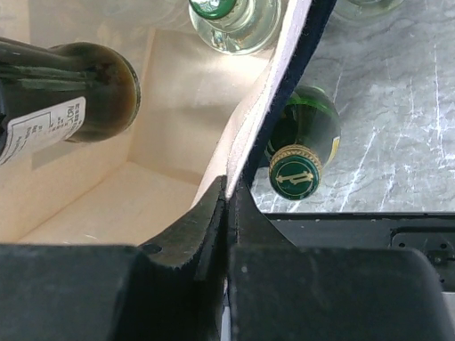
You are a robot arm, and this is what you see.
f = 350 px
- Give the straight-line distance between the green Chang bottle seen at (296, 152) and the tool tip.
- The Euclidean distance from the gripper fingertips to the green Chang bottle seen at (296, 152) is 4.9cm.
